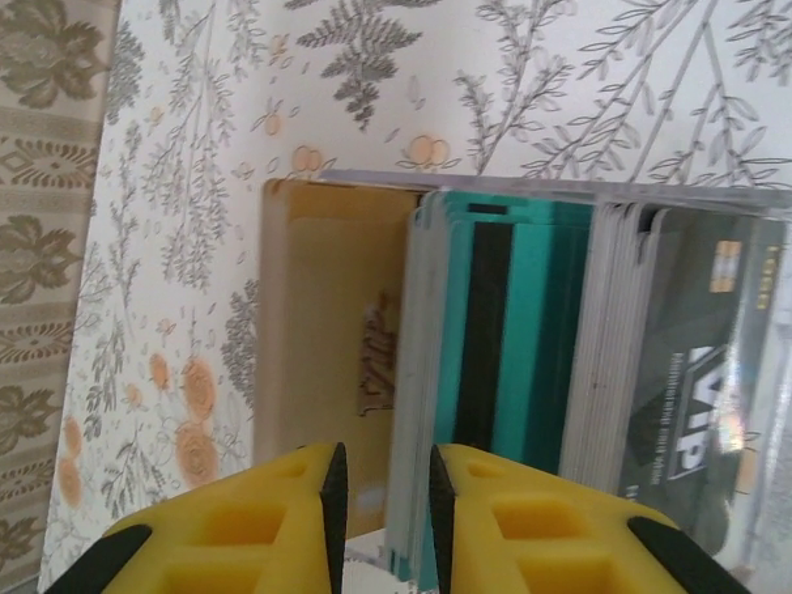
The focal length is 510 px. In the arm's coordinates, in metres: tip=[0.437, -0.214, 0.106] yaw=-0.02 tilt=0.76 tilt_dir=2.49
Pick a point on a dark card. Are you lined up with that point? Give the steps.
Dark card: at (709, 357)
Going straight down, the gripper lands at: (439, 439)
Offset right in the picture ≈ 0.046 m
Offset up in the picture ≈ 0.017 m
Picture right, in the arm's axes = (cos(yaw), sin(yaw)) = (cos(-0.02), sin(-0.02)) = (1.000, -0.020)
Picture up, in the arm's axes = (-sin(yaw), cos(yaw)) = (0.020, 1.000)
Move = offset right * picture right + offset up * picture up = 0.046 * (1.000, -0.020) + 0.017 * (0.020, 1.000) = (0.046, 0.016) m
Target = tip + move = (0.437, -0.214) + (0.046, 0.016) = (0.483, -0.198) m
Length of the move = sqrt(0.046^2 + 0.016^2) = 0.049 m
Lined up (within 0.02 m)? 0.049 >= 0.02, so no
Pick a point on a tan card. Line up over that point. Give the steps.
Tan card: at (330, 305)
Going straight down, the gripper lands at: (439, 439)
Offset right in the picture ≈ -0.025 m
Offset up in the picture ≈ 0.029 m
Picture right, in the arm's axes = (cos(yaw), sin(yaw)) = (cos(-0.02), sin(-0.02)) = (1.000, -0.020)
Picture up, in the arm's axes = (-sin(yaw), cos(yaw)) = (0.020, 1.000)
Move = offset right * picture right + offset up * picture up = -0.025 * (1.000, -0.020) + 0.029 * (0.020, 1.000) = (-0.024, 0.030) m
Target = tip + move = (0.437, -0.214) + (-0.024, 0.030) = (0.413, -0.184) m
Length of the move = sqrt((-0.024)^2 + 0.030^2) = 0.038 m
Already lined up (within 0.02 m)? 0.038 >= 0.02, so no
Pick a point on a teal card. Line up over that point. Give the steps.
Teal card: at (531, 331)
Going straight down, the gripper lands at: (439, 439)
Offset right in the picture ≈ 0.014 m
Offset up in the picture ≈ 0.022 m
Picture right, in the arm's axes = (cos(yaw), sin(yaw)) = (cos(-0.02), sin(-0.02)) = (1.000, -0.020)
Picture up, in the arm's axes = (-sin(yaw), cos(yaw)) = (0.020, 1.000)
Move = offset right * picture right + offset up * picture up = 0.014 * (1.000, -0.020) + 0.022 * (0.020, 1.000) = (0.014, 0.022) m
Target = tip + move = (0.437, -0.214) + (0.014, 0.022) = (0.451, -0.192) m
Length of the move = sqrt(0.014^2 + 0.022^2) = 0.026 m
Already lined up (within 0.02 m)? 0.026 >= 0.02, so no
